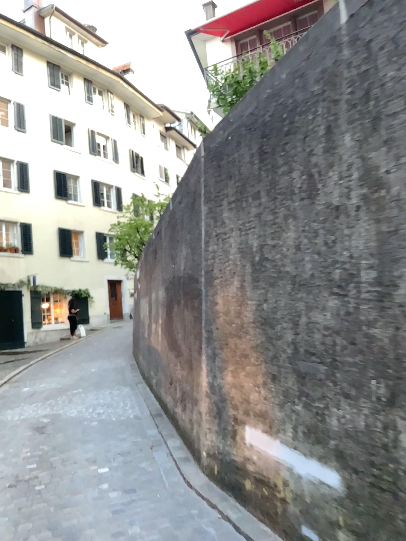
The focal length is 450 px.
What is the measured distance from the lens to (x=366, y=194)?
84.4 inches

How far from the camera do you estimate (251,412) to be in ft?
9.71

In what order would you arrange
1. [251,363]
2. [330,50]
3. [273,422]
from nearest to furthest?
[330,50] → [273,422] → [251,363]

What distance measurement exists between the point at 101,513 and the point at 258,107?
298 centimetres

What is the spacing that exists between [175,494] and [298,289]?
1839mm

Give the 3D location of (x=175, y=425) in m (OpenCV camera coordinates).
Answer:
(-0.28, 1.69, 4.80)

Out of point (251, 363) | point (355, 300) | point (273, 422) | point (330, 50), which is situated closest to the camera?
point (355, 300)

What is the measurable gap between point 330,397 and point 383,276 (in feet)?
2.23

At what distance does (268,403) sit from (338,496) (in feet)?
2.32

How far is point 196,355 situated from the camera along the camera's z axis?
392 centimetres

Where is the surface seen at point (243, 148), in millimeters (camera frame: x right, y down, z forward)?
(298, -846, 3295)

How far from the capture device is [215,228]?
3.69m

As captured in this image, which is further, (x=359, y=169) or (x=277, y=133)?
(x=277, y=133)

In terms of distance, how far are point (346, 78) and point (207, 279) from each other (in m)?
1.91

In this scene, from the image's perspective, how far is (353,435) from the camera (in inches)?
83.3

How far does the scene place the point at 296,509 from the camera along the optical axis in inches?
96.9

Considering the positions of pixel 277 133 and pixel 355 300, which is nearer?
pixel 355 300

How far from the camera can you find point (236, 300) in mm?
3270

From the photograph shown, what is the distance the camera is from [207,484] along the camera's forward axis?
3.38 m

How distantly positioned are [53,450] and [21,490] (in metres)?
0.94

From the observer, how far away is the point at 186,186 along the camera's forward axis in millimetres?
4934

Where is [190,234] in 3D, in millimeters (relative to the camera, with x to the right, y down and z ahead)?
(-116, -295, 4465)

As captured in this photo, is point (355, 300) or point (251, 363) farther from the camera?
point (251, 363)
